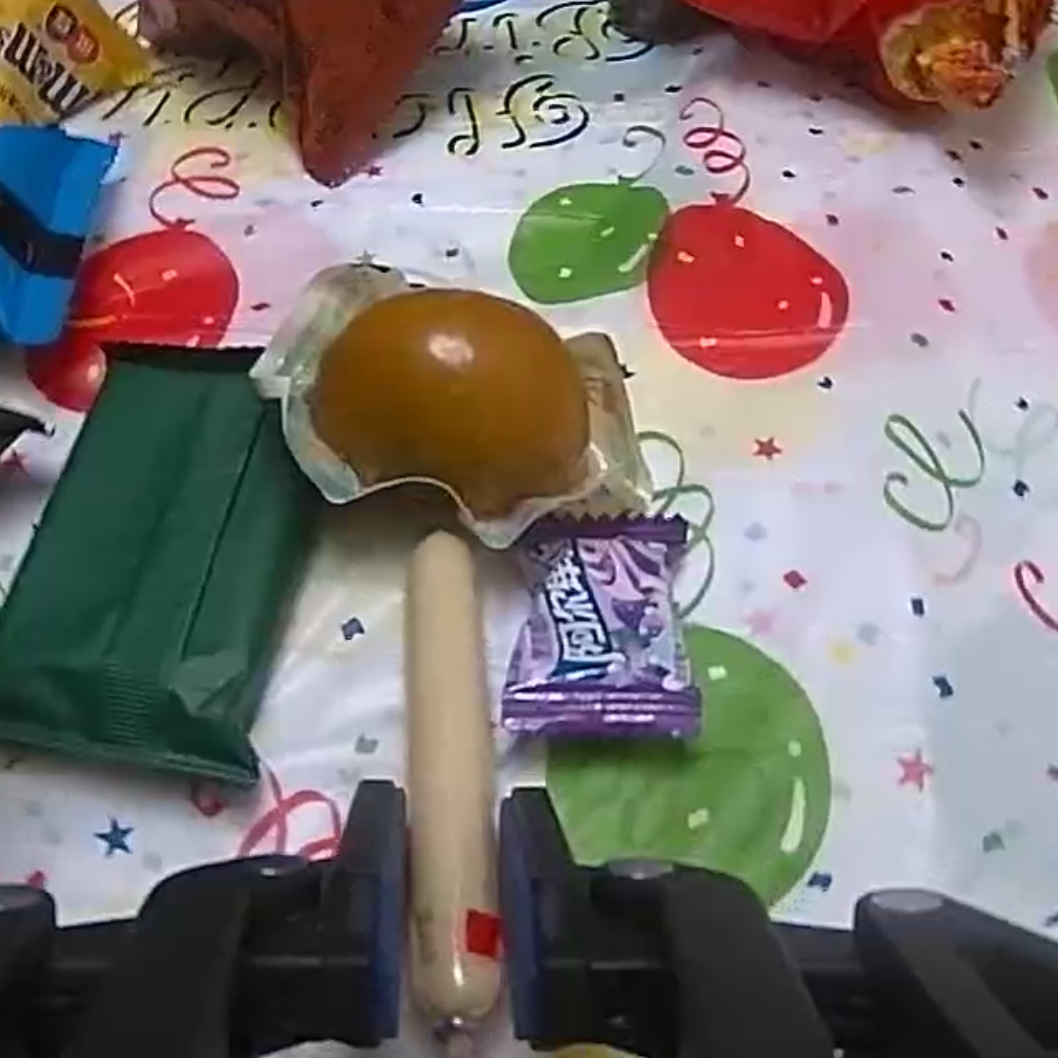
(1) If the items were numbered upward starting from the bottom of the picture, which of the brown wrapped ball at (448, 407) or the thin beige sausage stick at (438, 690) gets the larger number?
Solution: The brown wrapped ball.
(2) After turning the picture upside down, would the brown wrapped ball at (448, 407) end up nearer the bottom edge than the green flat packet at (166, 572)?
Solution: Yes.
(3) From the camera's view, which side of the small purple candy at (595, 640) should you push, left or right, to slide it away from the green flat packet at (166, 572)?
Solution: Left.
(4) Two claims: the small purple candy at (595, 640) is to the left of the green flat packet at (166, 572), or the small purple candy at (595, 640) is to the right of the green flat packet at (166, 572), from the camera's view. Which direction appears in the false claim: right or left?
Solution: Left.
